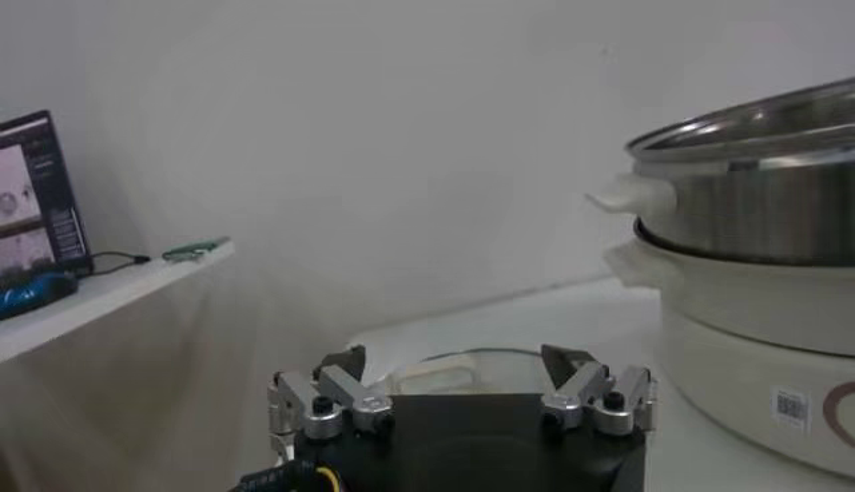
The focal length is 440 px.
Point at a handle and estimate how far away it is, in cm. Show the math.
Location: (639, 195)
Edge pixels: (603, 189), (676, 203)
Size in pixels = √((676 − 603)² + (203 − 189)²) = 74 px
Actual size ≈ 5.4 cm
Depth = focal length × actual size ÷ size in pixels = 440 × 5.4 ÷ 74 = 32.1 cm
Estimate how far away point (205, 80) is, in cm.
67.7
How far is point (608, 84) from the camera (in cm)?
61.7
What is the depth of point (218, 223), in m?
0.731
